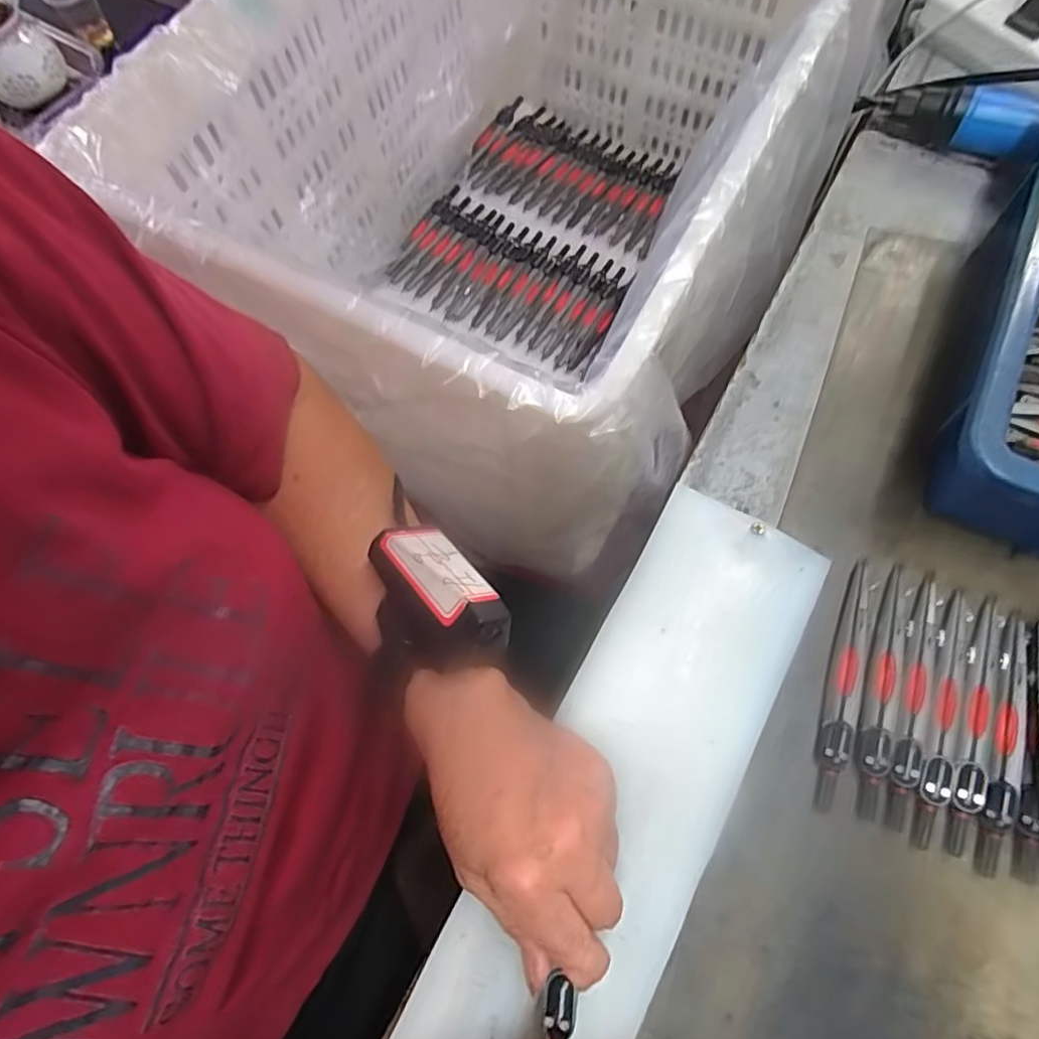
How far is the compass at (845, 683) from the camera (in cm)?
31.1
